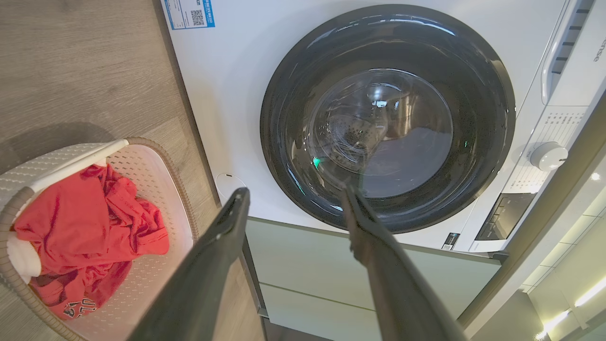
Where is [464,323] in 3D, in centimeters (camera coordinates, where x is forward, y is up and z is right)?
(76.5, -54.8, 55.4)

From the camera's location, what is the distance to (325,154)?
1.799 feet

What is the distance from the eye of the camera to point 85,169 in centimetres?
33.2

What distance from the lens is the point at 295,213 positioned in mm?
678

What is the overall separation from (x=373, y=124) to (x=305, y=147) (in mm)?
155

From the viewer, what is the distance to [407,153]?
507mm

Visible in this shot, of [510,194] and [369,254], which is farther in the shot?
[510,194]

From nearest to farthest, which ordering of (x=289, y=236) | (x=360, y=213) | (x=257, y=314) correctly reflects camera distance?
1. (x=360, y=213)
2. (x=289, y=236)
3. (x=257, y=314)

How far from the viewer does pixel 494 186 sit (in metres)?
0.473

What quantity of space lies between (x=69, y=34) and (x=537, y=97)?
76.1cm

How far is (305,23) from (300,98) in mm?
130

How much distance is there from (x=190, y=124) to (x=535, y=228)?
34.53 inches

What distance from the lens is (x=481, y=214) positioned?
1.705 ft

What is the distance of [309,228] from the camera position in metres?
0.718

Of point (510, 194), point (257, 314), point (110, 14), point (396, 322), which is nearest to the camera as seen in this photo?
point (396, 322)

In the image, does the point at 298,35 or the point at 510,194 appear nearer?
the point at 298,35

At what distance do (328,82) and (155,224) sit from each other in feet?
1.409

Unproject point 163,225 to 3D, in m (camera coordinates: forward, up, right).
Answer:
(0.455, -0.123, -0.274)

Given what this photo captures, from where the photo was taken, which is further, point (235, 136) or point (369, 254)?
point (235, 136)

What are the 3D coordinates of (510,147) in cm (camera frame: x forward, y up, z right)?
(39.8, 2.8, 36.7)

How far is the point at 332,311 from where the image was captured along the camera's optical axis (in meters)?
1.004

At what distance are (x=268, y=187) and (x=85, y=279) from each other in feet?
1.333

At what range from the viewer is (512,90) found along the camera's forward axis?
0.354 meters
